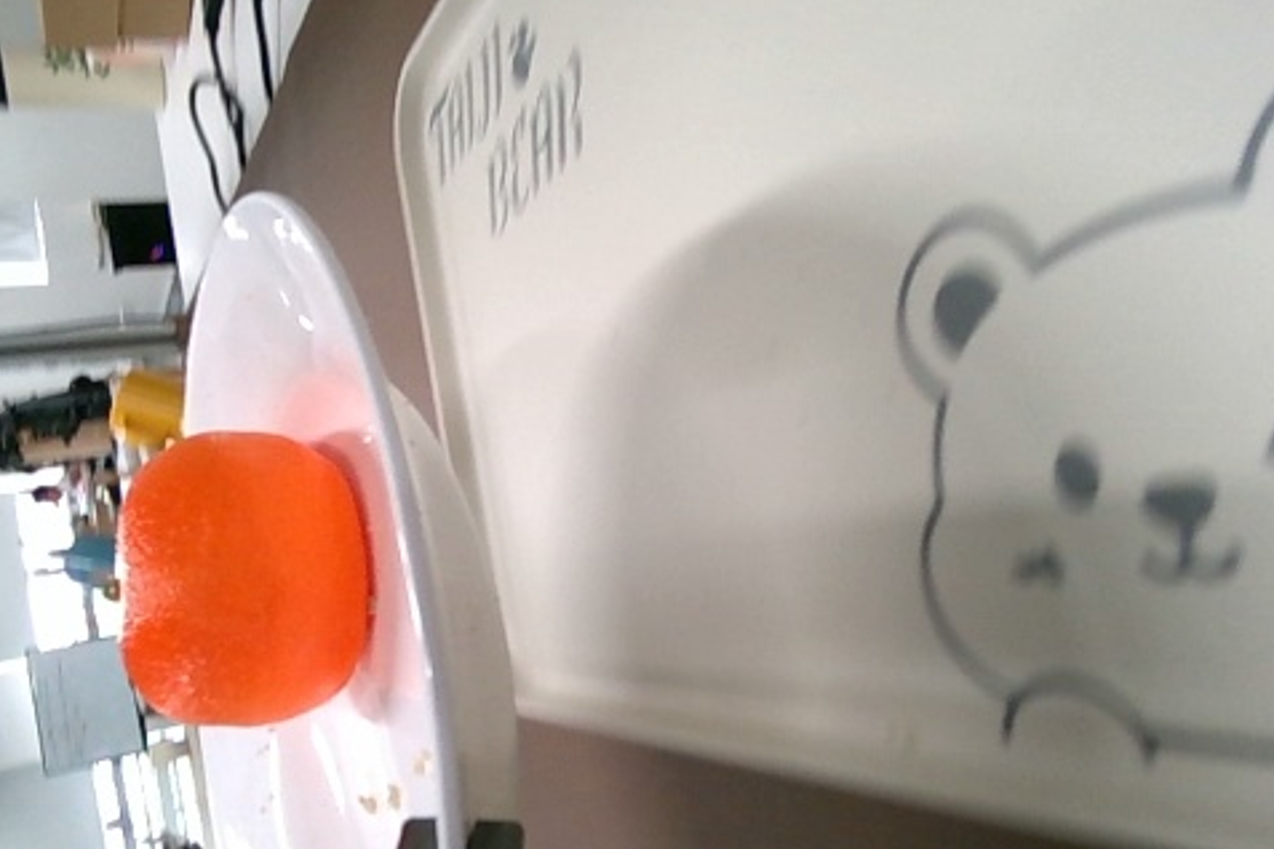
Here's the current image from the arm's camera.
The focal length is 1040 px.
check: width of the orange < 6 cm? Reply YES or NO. YES
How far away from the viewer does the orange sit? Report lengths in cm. Maybe 21.3 cm.
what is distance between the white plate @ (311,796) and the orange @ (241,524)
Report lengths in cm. Around 9.3 cm, point to point.
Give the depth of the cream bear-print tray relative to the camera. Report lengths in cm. About 20.1 cm.
